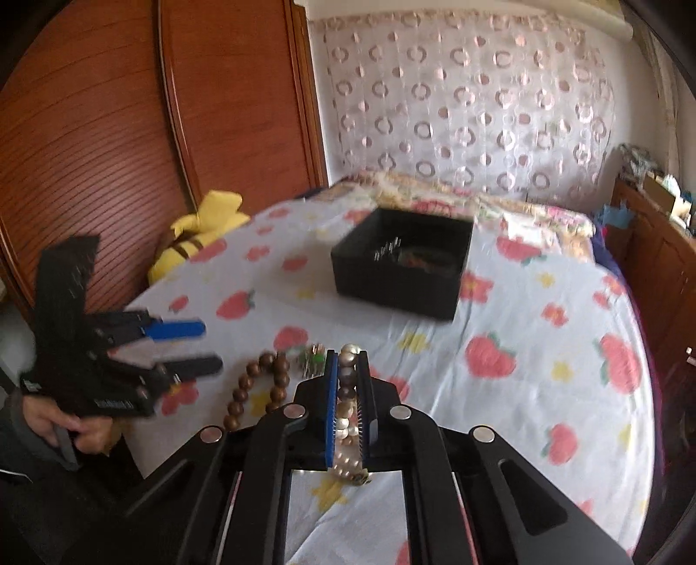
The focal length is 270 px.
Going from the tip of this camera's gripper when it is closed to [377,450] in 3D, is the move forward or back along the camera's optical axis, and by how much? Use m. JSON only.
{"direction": "back", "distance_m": 0.061}

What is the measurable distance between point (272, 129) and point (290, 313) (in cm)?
108.4

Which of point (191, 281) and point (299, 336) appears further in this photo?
point (191, 281)

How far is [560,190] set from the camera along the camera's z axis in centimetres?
140.0

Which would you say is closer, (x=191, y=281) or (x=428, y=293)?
(x=428, y=293)

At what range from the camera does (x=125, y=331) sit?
6.69 inches

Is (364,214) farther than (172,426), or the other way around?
(364,214)

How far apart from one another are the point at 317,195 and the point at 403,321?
1.119m

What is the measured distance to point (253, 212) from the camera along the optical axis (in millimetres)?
1069

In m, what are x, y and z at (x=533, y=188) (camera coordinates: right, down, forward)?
(1.384, -0.776, 1.531)

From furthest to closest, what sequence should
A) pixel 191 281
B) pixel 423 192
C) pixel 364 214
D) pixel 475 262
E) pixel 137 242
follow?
1. pixel 423 192
2. pixel 137 242
3. pixel 364 214
4. pixel 191 281
5. pixel 475 262

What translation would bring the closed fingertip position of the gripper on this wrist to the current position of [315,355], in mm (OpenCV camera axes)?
(-28, 17, 94)

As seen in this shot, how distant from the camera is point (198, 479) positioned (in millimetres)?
46

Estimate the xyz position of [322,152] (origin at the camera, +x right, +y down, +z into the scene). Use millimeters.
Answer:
(-223, -1253, 2150)

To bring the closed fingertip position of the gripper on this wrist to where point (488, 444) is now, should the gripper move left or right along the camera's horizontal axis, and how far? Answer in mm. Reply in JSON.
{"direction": "right", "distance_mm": 39}

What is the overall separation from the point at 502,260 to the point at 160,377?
38.4cm

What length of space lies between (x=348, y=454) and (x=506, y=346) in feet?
0.544

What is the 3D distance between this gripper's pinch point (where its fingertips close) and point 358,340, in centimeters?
11.2

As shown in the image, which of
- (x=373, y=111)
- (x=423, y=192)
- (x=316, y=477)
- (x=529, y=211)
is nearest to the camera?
(x=316, y=477)

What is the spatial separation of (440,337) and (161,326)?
25.3 centimetres

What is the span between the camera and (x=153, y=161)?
625 millimetres

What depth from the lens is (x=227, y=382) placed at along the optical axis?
8.47 inches

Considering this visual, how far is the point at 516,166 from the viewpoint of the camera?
4.941 feet

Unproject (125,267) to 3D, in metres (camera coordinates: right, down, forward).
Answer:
(-0.715, -0.083, 0.640)

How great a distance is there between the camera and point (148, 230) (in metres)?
0.692

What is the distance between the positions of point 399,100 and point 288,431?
2189 mm

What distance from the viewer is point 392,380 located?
20.4cm
